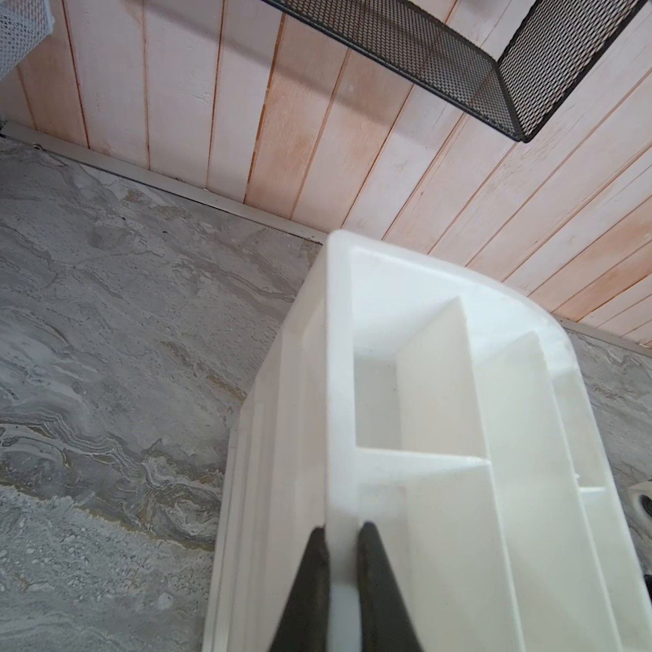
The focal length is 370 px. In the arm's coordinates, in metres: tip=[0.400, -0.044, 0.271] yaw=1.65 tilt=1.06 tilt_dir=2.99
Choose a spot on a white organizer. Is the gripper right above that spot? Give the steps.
White organizer: at (470, 458)
Where the gripper would land: (228, 562)
Offset right in the image ~ 0.066 m
Offset up in the image ~ 0.030 m
Image right, in the arm's axes = (cos(yaw), sin(yaw)) = (cos(1.65), sin(1.65)) = (-0.079, 0.997)
Image up, in the arm's axes = (-sin(yaw), cos(yaw)) = (-0.997, -0.079)
Move = offset right * image right + offset up * image up = 0.066 * (-0.079, 0.997) + 0.030 * (-0.997, -0.079) = (-0.035, 0.063) m
New position = tip + move = (0.400, -0.044) + (-0.035, 0.063) = (0.365, 0.019) m
Distance to move = sqrt((-0.035)**2 + 0.063**2) = 0.072 m
Lined up (within 0.02 m)? 0.072 >= 0.02, so no
